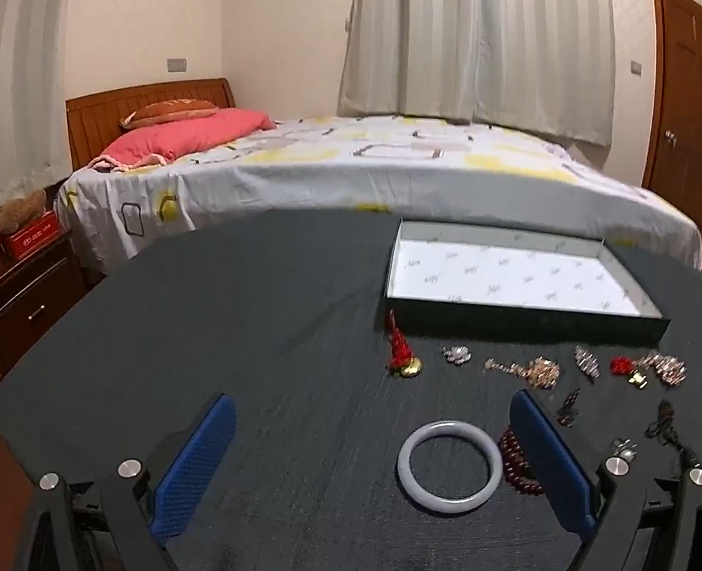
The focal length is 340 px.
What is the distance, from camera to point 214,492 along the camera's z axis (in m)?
0.18

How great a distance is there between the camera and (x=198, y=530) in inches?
6.15

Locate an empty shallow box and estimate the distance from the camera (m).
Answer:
(524, 276), 0.395 m

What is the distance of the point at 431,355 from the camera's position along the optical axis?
0.950ft

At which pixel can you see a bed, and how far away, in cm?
(369, 173), 68.2 cm

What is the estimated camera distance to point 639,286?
318 millimetres

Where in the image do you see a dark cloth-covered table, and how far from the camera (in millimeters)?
[286,317], 349 millimeters

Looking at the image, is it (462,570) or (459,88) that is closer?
(462,570)

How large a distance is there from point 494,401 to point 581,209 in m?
0.56

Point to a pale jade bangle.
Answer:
(449, 465)

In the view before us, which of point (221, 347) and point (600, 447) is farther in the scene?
point (221, 347)

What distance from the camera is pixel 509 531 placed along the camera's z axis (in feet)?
0.48

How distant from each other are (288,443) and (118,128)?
1.66m

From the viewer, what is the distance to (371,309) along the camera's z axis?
354mm

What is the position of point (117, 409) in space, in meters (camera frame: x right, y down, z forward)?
(-0.213, 0.107, 0.238)

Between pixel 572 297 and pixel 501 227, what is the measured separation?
0.16 meters

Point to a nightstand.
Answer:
(20, 290)

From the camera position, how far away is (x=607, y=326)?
268 mm

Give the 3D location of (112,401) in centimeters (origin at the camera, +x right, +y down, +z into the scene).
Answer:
(-22.4, 10.3, 24.5)

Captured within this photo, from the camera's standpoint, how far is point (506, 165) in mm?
679

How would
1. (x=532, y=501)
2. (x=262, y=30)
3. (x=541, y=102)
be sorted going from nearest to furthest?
(x=532, y=501) < (x=541, y=102) < (x=262, y=30)

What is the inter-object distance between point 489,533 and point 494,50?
6.916ft
